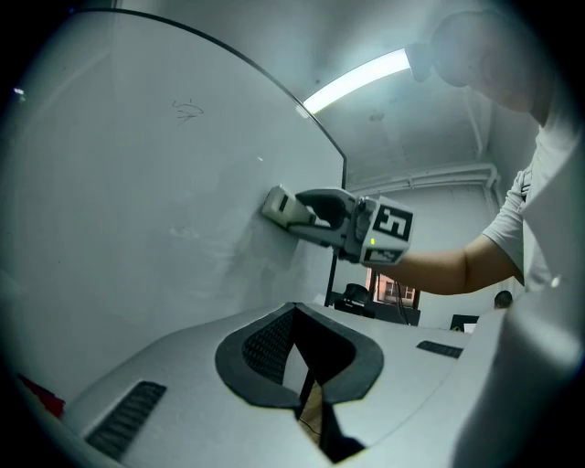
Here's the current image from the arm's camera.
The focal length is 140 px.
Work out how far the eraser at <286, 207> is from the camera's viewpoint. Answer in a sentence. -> It's 22.5 centimetres away.
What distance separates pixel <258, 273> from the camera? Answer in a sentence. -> That's 23.4 centimetres.
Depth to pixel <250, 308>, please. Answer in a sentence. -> Pixel <250, 308> sits about 22.0 centimetres away.
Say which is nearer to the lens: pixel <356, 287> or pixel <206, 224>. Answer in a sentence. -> I'd say pixel <206, 224>.
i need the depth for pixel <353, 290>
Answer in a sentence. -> Pixel <353, 290> sits about 129.9 centimetres away.
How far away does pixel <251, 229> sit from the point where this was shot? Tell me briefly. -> Roughly 23.0 centimetres from the viewpoint.
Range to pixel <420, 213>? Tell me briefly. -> Roughly 169.5 centimetres.
